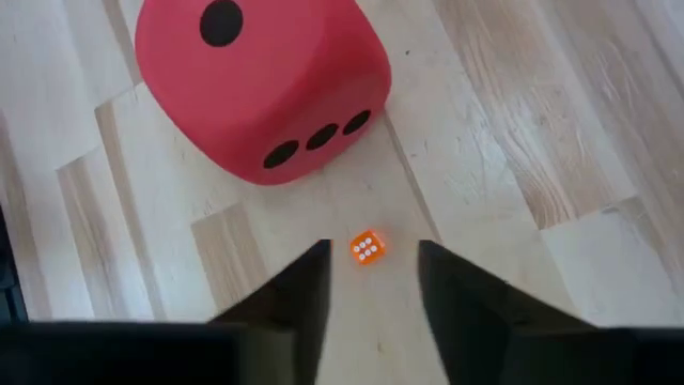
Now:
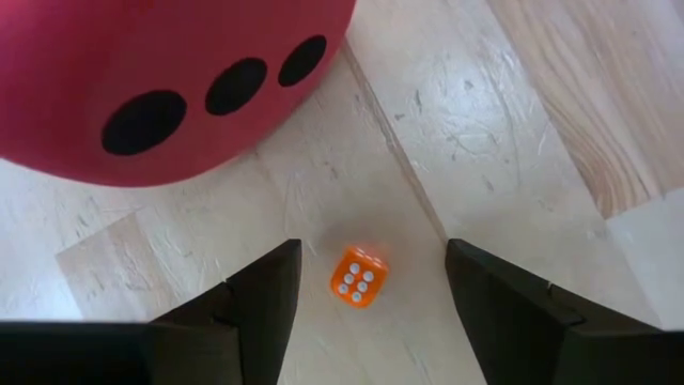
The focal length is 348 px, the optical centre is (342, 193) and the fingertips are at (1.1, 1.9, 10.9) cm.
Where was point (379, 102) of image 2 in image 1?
[402, 145]
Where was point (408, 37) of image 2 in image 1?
[423, 107]
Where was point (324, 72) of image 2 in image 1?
[369, 126]
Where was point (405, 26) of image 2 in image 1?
[421, 100]
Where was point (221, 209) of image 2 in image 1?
[297, 204]
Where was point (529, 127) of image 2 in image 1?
[495, 168]
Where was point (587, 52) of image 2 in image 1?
[532, 123]
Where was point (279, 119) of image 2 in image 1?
[340, 151]
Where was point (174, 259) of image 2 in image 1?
[263, 234]
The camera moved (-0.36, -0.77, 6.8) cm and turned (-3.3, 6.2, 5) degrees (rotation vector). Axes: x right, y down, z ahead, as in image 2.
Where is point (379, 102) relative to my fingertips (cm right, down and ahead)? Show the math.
Match in image 1: (402, 145)
Lens distortion: small
Without the rotation = (402, 145) rotated by (3.3, -6.2, -5) degrees = (359, 122)
Disparity in x = 359 - 379 = -20 px
Pixels from centre = 359 - 342 = 17 px
Depth = (focal length × move right - pixels from centre × move ahead) / disparity = (348 × (-0.36) - 17 × 6.8) / (-20) = (-125.28 - 115.6) / (-20) = -240.88 / (-20) = 12.0 cm
Right of the camera = (x - centre x) × depth / focal length = (379 - 342) × 12.0 / 348 = 1.3 cm
Down from the camera = (y - centre y) × depth / focal length = (102 - 193) × 12.0 / 348 = -3.1 cm
From the fingertips = (right, down, depth) - fingertips = (1.3, -3.1, 12.0) - (1.1, 1.9, 10.9) = (0.2, -5.0, 1.1) cm
Between the fingers? no
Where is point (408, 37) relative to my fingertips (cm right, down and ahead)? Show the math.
Match in image 1: (423, 107)
Lens distortion: small
Without the rotation = (423, 107) rotated by (3.3, -6.2, -5) degrees = (377, 82)
Disparity in y = 82 - 37 = 45 px
Pixels from centre = 82 - 193 = -111 px
Depth = (focal length × move down - pixels from centre × move ahead) / disparity = (348 × (-0.77) - (-111) × 6.8) / 45 = (-267.96 - (-754.8)) / 45 = 486.84 / 45 = 10.8 cm
Right of the camera = (x - centre x) × depth / focal length = (408 - 342) × 10.8 / 348 = 2.0 cm
Down from the camera = (y - centre y) × depth / focal length = (37 - 193) × 10.8 / 348 = -4.8 cm
From the fingertips = (right, down, depth) - fingertips = (2.0, -4.8, 10.8) - (1.1, 1.9, 10.9) = (0.9, -6.7, -0.1) cm
Between the fingers? no
